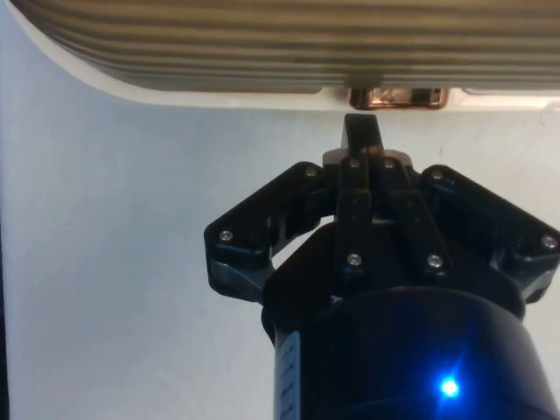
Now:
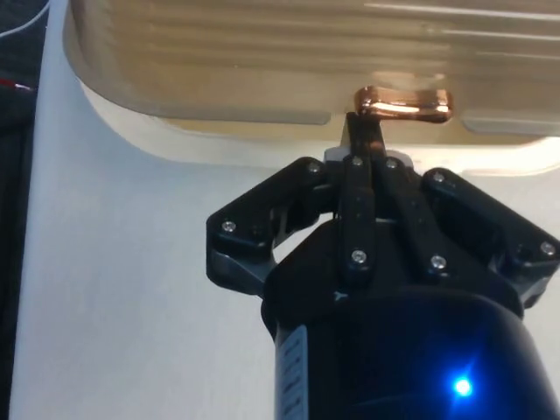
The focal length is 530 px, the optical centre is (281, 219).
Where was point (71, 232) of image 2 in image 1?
[49, 185]
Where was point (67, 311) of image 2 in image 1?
[56, 276]
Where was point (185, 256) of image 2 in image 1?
[186, 211]
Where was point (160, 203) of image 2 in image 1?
[150, 148]
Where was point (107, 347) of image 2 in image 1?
[105, 314]
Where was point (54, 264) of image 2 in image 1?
[35, 223]
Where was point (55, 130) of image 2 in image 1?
[15, 62]
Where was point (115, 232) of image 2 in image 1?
[100, 184]
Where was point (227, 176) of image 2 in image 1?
[229, 111]
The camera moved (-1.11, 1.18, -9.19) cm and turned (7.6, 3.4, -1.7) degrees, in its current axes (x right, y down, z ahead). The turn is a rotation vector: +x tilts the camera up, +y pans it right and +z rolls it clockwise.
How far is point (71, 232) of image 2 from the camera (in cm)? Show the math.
In image 1: (49, 185)
Lens distortion: small
Without the rotation = (49, 185) rotated by (-7.6, -3.4, 1.7) degrees = (11, 248)
Shift in x = 11 - 71 = -60 px
Pixels from centre = 11 - 281 = -270 px
Depth = (focal length * move right - pixels from centre * move ahead) / shift = (530 * (-1.11) - (-270) * (-9.19)) / (-60) = (-588.3 - 2481.3) / (-60) = -3069.6 / (-60) = 51.2 cm
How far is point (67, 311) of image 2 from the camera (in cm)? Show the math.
In image 1: (56, 276)
Lens distortion: small
Without the rotation = (56, 276) rotated by (-7.6, -3.4, 1.7) degrees = (9, 344)
Shift in x = 9 - 67 = -58 px
Pixels from centre = 9 - 281 = -272 px
Depth = (focal length * move right - pixels from centre * move ahead) / shift = (530 * (-1.11) - (-272) * (-9.19)) / (-58) = (-588.3 - 2499.68) / (-58) = -3087.98 / (-58) = 53.2 cm
